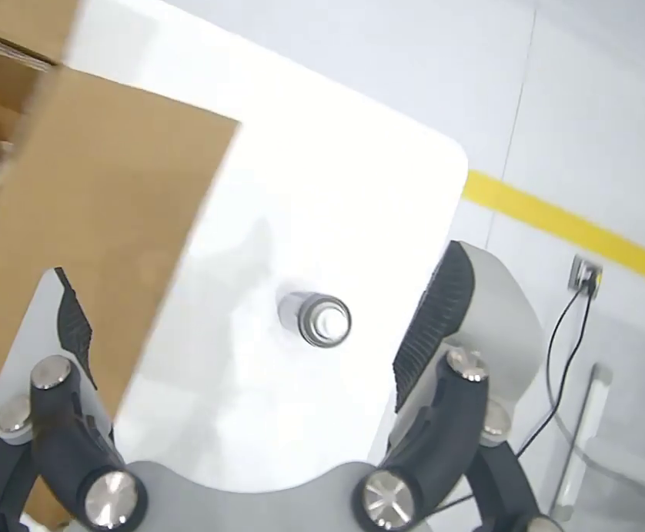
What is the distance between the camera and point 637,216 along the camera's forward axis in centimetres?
134.4

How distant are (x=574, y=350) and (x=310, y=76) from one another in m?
1.240

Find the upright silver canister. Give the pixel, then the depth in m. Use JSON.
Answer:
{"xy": [315, 318], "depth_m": 0.303}

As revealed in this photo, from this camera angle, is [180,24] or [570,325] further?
[570,325]

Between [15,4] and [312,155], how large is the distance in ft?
0.925

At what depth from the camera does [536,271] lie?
120.8 centimetres

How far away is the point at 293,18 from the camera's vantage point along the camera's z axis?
3.339ft

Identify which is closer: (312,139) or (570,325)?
(312,139)

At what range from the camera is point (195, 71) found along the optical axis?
14.26 inches

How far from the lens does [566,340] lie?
1.237 m

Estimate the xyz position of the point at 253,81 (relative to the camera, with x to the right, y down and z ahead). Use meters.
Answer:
(-0.074, -0.194, 0.380)

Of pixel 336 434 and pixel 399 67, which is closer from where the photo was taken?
pixel 336 434

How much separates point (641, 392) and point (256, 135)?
154.7 centimetres

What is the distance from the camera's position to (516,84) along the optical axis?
1219mm

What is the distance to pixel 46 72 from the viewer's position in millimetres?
192

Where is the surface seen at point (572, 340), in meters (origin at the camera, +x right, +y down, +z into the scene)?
(0.754, 0.235, 1.244)

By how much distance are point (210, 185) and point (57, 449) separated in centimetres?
15.3

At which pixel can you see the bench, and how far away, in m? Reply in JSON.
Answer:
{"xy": [341, 164], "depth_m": 0.409}

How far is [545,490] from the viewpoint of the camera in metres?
1.205
